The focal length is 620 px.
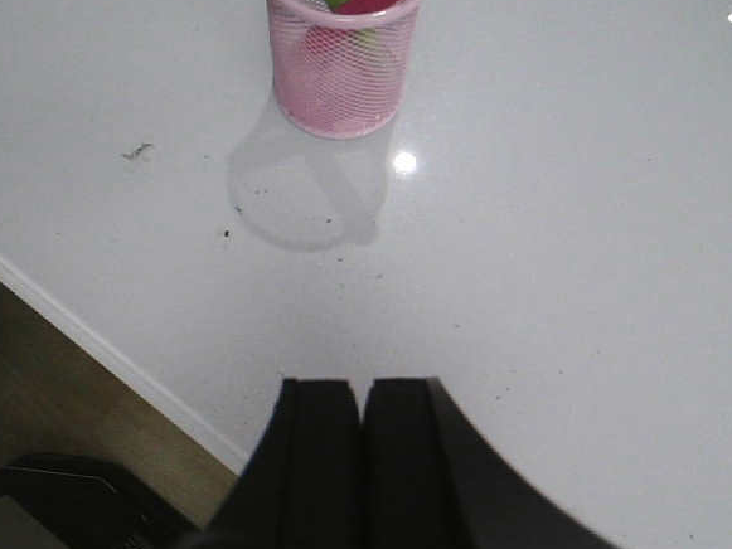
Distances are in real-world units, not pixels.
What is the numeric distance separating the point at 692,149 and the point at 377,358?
9.40 inches

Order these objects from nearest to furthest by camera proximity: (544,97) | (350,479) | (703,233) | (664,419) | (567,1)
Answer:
(350,479)
(664,419)
(703,233)
(544,97)
(567,1)

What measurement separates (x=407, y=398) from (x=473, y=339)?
22.8 centimetres

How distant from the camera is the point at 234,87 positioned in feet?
1.252

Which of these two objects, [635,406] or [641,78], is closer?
[635,406]

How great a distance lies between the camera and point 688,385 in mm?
331

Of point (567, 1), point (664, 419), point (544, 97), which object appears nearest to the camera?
point (664, 419)

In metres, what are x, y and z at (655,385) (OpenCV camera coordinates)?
(0.150, 0.058, 0.330)

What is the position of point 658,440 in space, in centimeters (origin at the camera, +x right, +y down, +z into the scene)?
(14.6, 8.3, 31.9)

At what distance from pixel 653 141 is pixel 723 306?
0.357 feet

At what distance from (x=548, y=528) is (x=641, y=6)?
0.448m

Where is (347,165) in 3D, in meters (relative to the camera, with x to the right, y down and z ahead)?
(-0.011, -0.065, 0.367)

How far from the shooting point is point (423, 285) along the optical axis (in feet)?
1.120

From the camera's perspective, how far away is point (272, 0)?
288 mm

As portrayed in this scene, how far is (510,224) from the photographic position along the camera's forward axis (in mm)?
360

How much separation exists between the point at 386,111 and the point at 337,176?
0.164 feet

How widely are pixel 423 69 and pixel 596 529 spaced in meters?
0.279

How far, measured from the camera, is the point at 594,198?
1.215ft

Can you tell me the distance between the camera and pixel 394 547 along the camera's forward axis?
7.8cm

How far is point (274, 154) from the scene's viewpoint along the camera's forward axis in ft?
1.200

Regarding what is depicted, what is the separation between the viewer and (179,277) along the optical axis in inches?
13.08

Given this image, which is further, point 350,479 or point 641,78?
point 641,78

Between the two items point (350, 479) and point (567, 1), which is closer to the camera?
point (350, 479)
